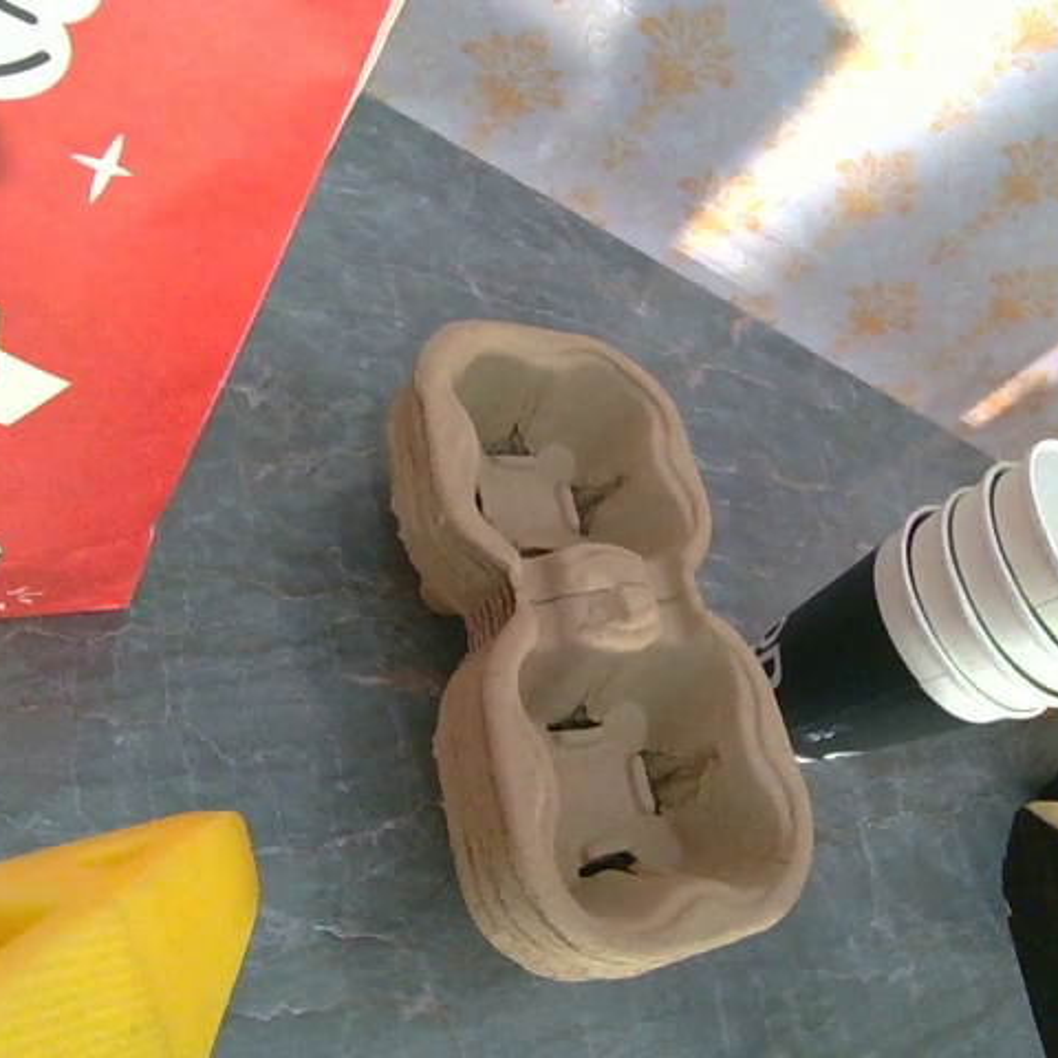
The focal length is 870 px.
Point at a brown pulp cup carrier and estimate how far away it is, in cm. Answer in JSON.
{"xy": [627, 803], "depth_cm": 28.6}
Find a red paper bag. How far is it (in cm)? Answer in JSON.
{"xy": [122, 153], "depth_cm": 12.5}
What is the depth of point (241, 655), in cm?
27.7
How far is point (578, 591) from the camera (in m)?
0.268
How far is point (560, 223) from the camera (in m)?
0.490
